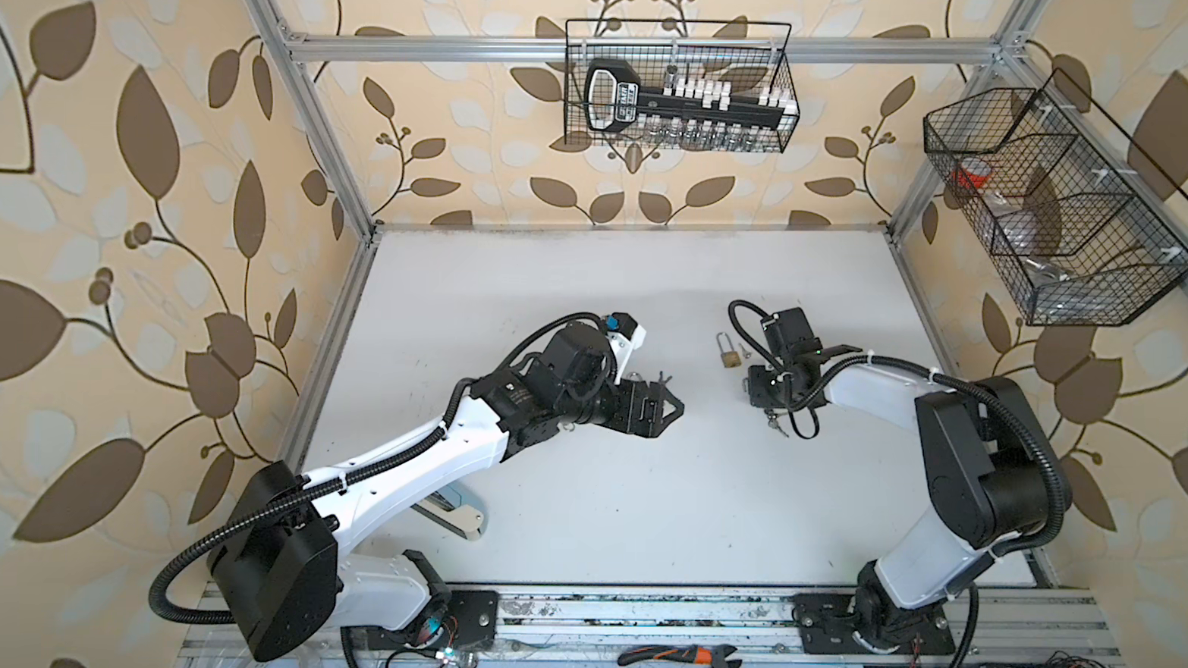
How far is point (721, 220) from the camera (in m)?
1.247
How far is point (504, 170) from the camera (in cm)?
114.8
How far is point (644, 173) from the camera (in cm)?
115.8
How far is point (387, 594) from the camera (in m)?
0.571
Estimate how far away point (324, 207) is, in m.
1.124
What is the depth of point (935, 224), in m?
1.152
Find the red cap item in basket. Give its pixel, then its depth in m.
(973, 170), 0.885 m
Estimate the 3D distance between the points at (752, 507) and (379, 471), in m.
0.602
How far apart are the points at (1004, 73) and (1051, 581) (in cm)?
79.3
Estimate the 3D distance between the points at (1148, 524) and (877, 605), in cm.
38.7
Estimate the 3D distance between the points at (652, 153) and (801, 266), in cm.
38.2
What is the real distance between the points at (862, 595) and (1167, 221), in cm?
57.3
